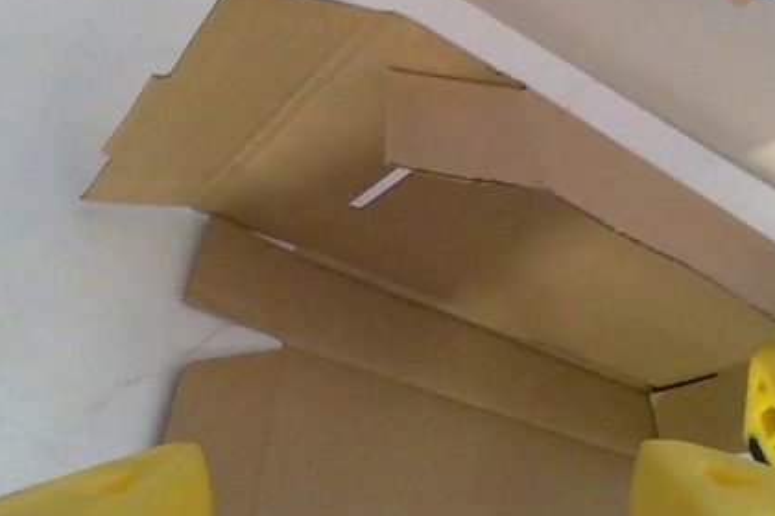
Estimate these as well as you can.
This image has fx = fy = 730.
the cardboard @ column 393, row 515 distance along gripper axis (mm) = 174
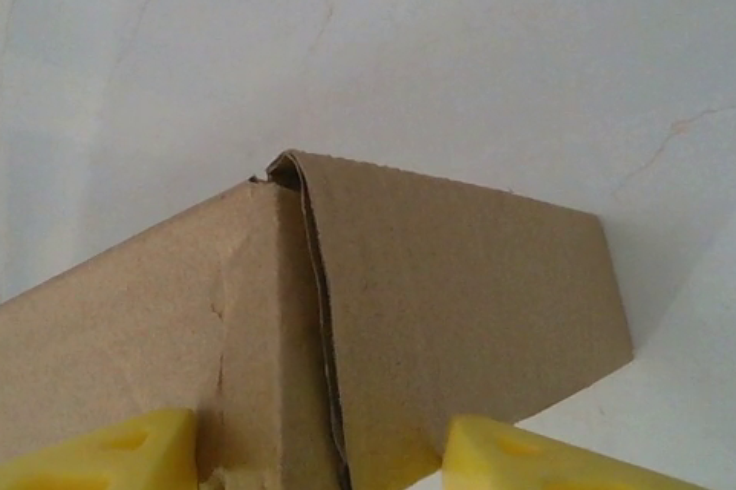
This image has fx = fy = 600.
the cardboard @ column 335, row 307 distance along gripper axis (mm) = 8
